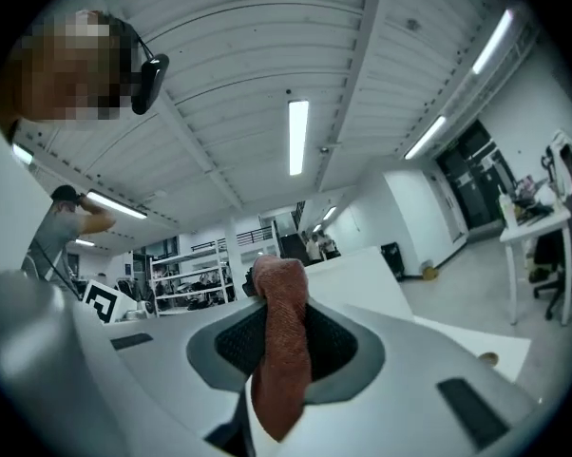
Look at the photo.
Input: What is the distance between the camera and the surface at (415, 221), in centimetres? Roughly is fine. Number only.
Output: 239
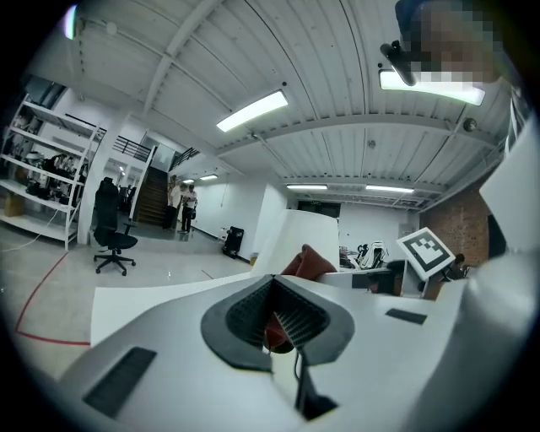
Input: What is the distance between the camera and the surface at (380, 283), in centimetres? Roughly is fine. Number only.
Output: 11
